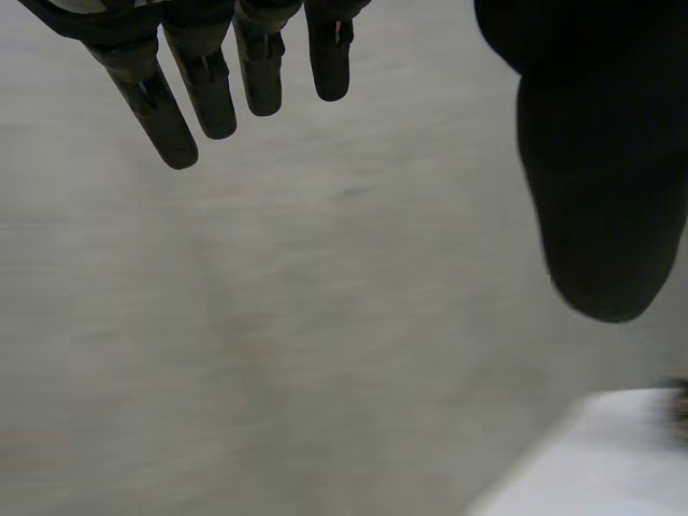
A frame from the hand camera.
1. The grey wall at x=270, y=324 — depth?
62.1 cm
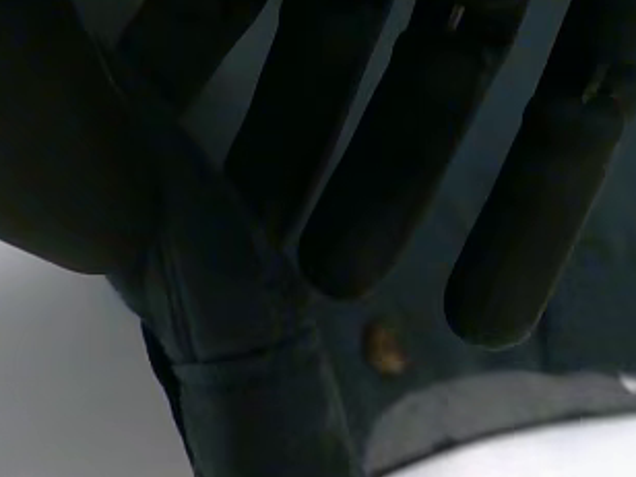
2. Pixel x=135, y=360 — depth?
23.1 cm
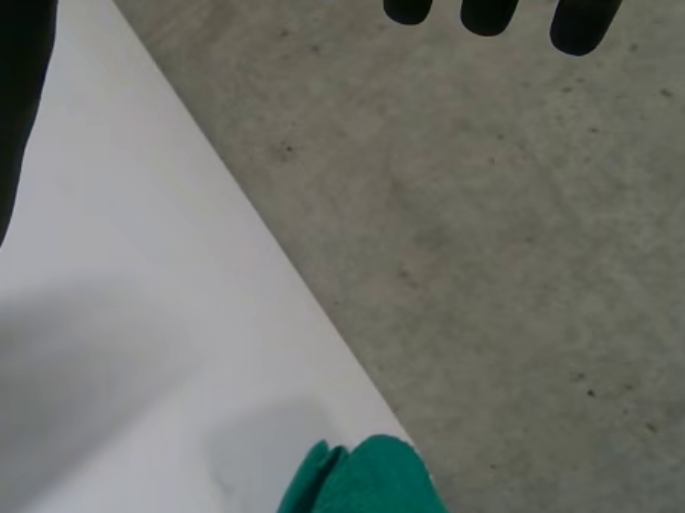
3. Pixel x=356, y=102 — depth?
69.5 cm
